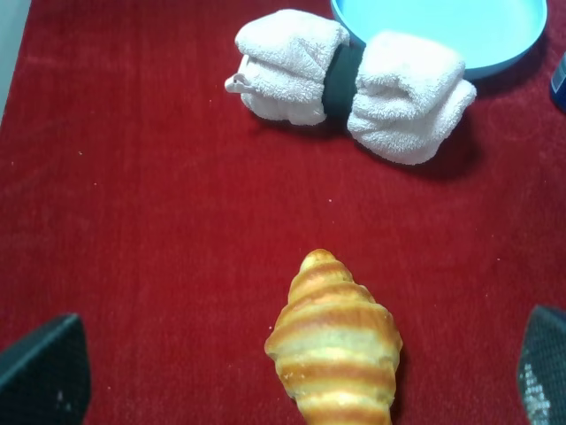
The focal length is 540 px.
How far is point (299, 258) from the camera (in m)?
0.409
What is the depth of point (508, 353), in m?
0.374
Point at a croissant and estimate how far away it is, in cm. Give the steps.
Pixel: (334, 345)
Endpoints: (273, 331), (400, 349)
Span in pixels = sqrt((400 - 273)^2 + (349 - 331)^2) = 128 px
True span: about 8.2 cm
Distance = focal length * true span / span in pixels = 540 * 8.2 / 128 = 34.6 cm
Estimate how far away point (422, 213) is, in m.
0.433
